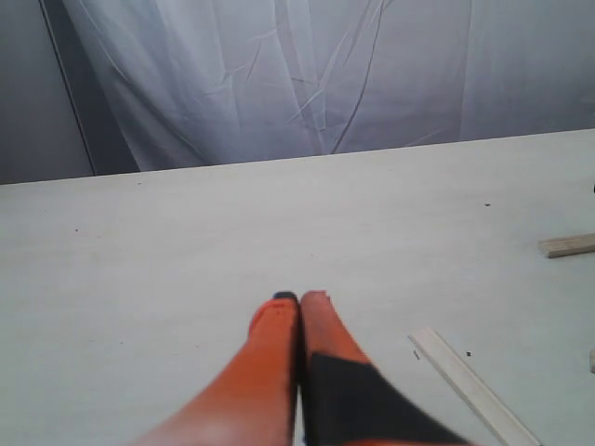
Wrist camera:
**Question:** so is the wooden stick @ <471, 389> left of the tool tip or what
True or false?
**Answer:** False.

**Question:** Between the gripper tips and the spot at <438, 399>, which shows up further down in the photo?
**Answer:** The spot at <438, 399>.

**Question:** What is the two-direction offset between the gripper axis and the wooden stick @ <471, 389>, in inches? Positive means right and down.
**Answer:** (4.8, 6.5)

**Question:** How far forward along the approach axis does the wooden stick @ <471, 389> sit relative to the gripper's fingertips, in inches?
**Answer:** 6.2

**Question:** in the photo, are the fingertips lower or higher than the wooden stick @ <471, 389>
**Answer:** Higher.

